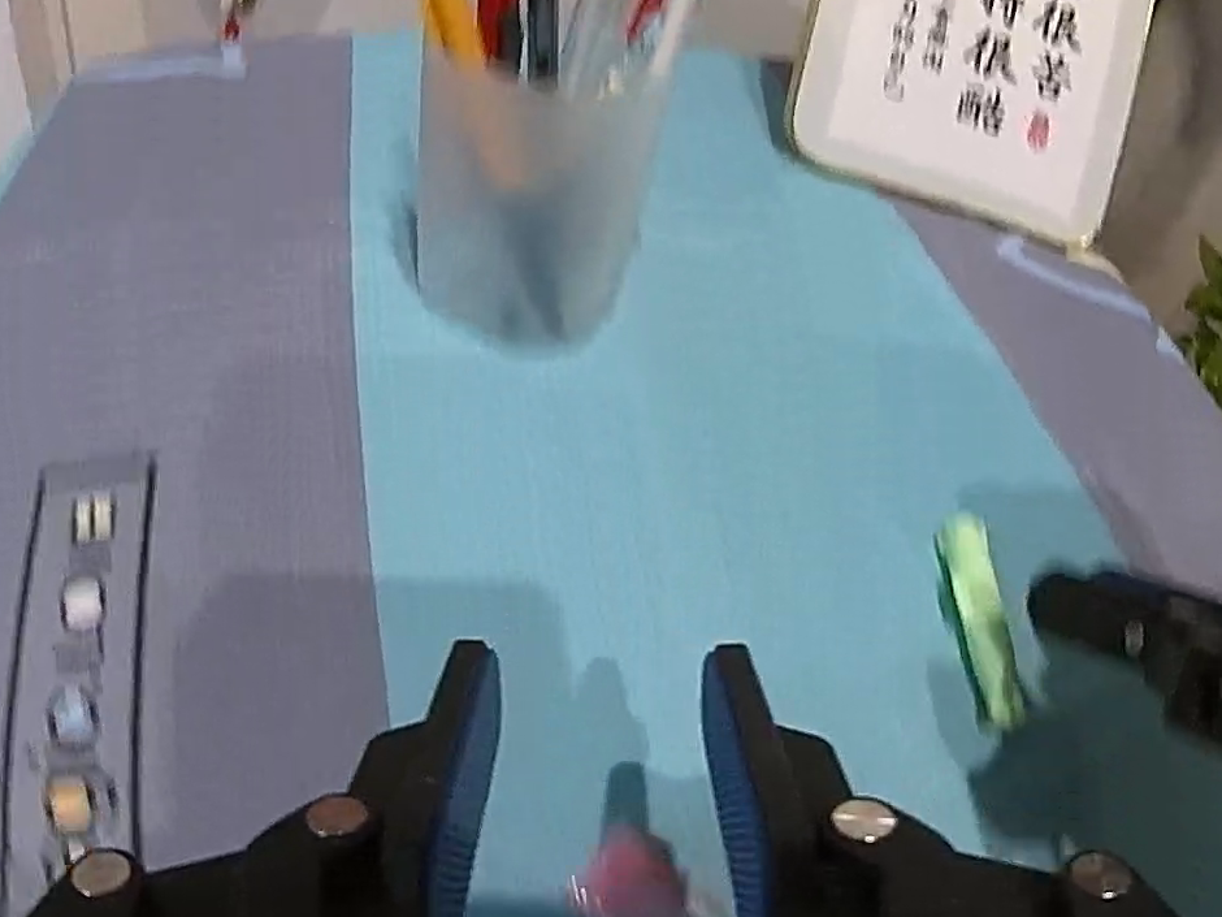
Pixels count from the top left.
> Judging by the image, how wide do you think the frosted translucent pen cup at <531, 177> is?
About 7 cm across.
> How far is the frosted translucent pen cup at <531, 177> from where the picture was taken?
21 cm from the camera.
